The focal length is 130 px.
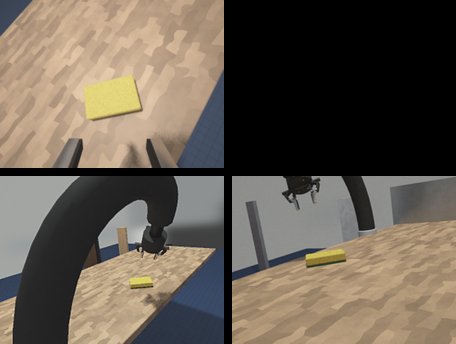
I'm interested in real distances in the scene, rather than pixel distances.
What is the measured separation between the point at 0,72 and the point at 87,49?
0.302 m

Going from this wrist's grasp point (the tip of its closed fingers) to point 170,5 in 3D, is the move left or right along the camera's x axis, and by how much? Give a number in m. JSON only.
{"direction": "right", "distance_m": 0.151}

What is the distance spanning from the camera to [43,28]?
0.423 m

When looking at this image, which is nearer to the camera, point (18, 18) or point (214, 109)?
point (18, 18)

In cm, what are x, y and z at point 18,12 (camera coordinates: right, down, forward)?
(-160.6, -123.7, 215.2)

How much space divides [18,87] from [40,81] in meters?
0.072

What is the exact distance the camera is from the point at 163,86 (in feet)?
0.866

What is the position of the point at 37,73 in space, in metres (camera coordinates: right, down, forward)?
(-0.216, -0.031, 0.363)

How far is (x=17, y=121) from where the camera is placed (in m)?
0.324

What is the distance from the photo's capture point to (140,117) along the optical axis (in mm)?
255

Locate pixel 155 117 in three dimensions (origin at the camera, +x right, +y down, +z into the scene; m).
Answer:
(0.085, 0.066, 0.248)

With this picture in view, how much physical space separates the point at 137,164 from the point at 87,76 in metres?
0.217

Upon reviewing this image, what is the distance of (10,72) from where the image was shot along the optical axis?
391 millimetres

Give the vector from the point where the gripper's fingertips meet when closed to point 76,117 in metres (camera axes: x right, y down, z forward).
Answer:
(-0.084, 0.032, 0.196)

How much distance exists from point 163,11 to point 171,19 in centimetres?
3.5

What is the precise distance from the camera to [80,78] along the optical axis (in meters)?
0.320

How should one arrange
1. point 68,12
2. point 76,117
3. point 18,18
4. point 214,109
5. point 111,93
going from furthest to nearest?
1. point 214,109
2. point 18,18
3. point 68,12
4. point 76,117
5. point 111,93

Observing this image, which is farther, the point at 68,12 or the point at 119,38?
the point at 68,12

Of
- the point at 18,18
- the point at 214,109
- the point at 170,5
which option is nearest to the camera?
the point at 170,5

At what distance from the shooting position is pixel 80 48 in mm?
355

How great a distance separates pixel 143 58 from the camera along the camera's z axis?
0.974ft

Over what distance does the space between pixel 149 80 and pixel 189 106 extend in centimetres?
9.1

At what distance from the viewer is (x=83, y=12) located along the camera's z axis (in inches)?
15.82

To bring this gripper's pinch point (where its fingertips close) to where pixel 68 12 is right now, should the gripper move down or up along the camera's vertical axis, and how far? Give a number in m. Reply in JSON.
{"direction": "up", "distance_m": 0.285}

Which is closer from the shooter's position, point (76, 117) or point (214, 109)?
point (76, 117)

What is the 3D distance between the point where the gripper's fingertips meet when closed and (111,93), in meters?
0.167

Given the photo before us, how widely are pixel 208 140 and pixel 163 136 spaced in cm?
99.4
